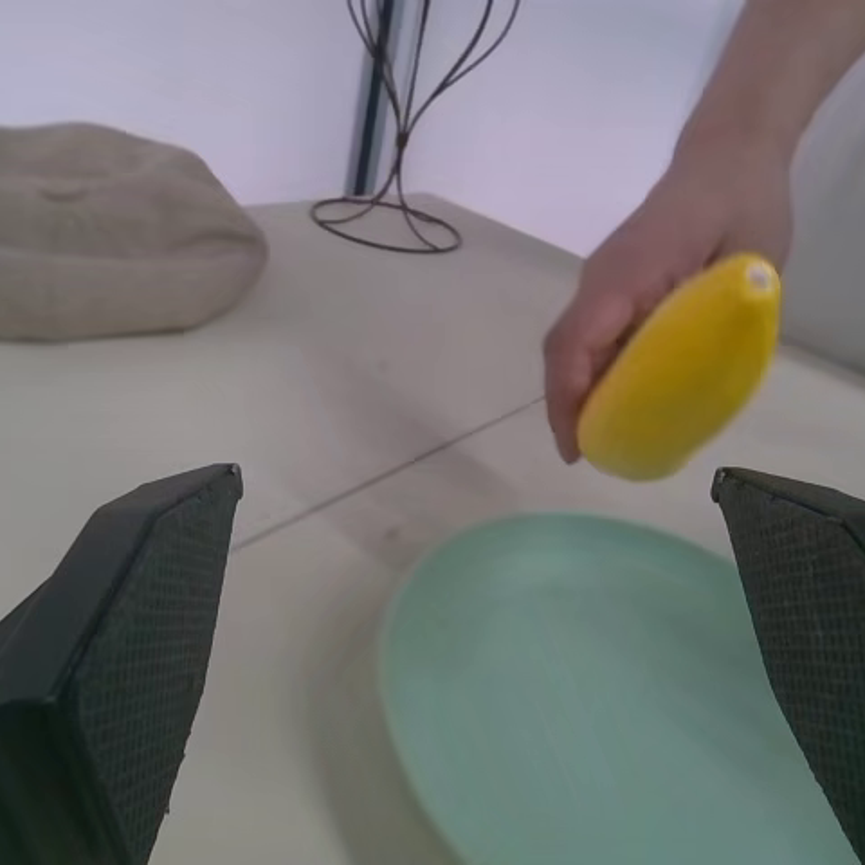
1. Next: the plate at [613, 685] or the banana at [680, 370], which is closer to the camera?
The banana is in front.
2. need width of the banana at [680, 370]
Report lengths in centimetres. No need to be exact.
I'd put it at 4 cm.
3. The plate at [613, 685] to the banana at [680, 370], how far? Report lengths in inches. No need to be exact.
Close to 5 in.
